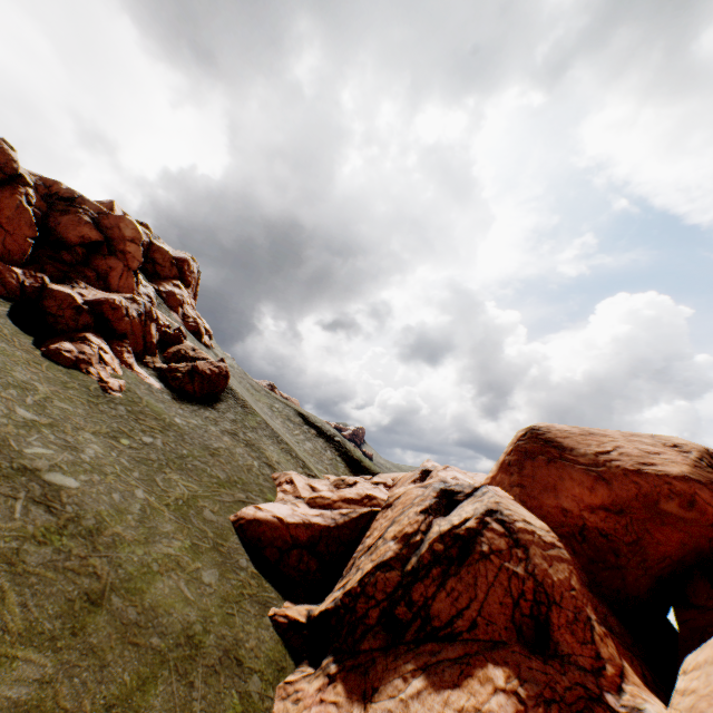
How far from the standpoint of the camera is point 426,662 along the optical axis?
1390 cm

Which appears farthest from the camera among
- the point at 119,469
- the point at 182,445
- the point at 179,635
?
the point at 182,445

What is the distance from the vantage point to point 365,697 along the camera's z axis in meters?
13.8

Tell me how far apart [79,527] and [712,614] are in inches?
1029

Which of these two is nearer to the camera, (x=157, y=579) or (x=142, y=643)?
(x=142, y=643)

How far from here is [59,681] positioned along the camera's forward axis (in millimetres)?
11008

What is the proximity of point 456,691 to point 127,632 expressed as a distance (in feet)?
40.2

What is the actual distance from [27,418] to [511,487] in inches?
1059

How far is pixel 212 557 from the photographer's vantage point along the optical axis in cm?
1956

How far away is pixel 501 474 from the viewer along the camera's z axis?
21828 mm

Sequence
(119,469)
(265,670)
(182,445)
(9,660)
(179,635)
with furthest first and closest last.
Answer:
(182,445) → (119,469) → (265,670) → (179,635) → (9,660)

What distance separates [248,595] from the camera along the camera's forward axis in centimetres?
1869

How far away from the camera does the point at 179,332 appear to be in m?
44.3

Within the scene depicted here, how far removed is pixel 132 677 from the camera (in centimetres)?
1229

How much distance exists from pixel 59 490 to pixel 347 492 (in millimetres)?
18337

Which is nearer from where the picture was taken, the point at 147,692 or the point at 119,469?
the point at 147,692

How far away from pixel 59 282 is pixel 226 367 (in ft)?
56.7

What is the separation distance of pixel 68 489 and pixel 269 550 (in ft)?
37.9

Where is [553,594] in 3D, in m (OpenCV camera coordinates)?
(7.86, 9.50, 14.24)

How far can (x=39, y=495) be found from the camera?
15562 mm

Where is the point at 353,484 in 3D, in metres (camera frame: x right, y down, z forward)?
(-0.24, 10.93, 30.55)

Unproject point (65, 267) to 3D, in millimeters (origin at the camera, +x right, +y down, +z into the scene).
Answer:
(-29725, -9037, 36375)

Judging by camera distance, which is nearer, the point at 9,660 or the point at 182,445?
the point at 9,660
